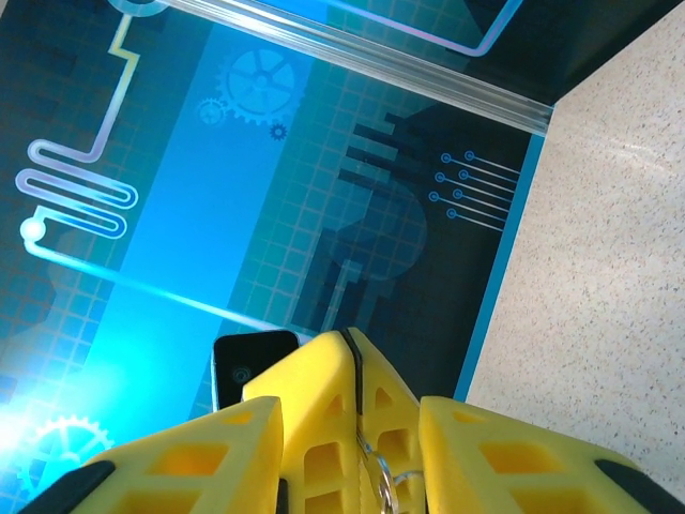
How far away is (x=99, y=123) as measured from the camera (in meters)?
0.713

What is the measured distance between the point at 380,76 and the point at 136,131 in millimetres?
436

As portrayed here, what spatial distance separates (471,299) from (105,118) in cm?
70.7

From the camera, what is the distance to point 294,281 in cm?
71.7

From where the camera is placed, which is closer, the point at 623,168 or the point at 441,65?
the point at 623,168

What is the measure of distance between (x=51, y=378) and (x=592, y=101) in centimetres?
91.6

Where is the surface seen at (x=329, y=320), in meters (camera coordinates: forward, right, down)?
(0.716, -0.025, 0.101)

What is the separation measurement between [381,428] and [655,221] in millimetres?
384

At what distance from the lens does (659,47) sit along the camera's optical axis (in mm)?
454

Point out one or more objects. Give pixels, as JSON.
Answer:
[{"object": "metal key ring", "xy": [380, 474]}]

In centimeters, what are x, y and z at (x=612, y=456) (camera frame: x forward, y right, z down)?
(6.5, 4.2, 3.0)

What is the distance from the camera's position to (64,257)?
2.271ft

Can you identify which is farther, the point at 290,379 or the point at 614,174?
the point at 614,174

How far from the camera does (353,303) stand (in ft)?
2.364

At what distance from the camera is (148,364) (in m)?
0.689

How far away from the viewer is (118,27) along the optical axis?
28.59 inches

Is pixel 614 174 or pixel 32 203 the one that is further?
pixel 32 203

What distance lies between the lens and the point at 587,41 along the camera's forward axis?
1.851 feet
